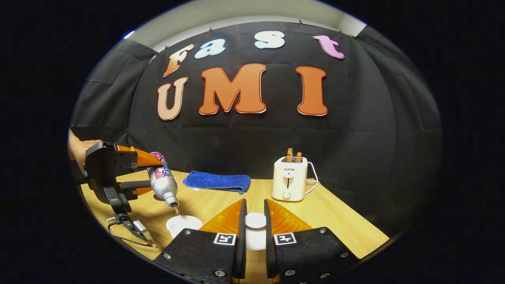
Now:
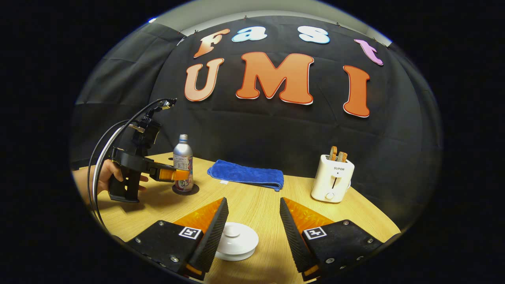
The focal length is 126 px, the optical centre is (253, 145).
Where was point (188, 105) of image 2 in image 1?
[162, 124]
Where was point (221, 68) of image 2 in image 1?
[186, 87]
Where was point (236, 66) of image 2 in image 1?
[198, 84]
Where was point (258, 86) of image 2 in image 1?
[216, 101]
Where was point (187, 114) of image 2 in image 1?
[162, 132]
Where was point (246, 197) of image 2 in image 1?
[212, 200]
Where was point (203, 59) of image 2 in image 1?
[170, 78]
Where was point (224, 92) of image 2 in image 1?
[189, 109]
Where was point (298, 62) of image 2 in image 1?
[250, 72]
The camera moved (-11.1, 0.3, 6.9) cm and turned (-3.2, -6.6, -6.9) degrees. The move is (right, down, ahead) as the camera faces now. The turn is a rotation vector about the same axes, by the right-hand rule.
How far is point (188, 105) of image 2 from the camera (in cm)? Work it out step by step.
Same point in image 1: (162, 124)
Lens distortion: too large to triangulate
Depth: about 64.1 cm
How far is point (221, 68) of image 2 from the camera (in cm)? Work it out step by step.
Same point in image 1: (186, 87)
Lens distortion: too large to triangulate
Depth: about 54.4 cm
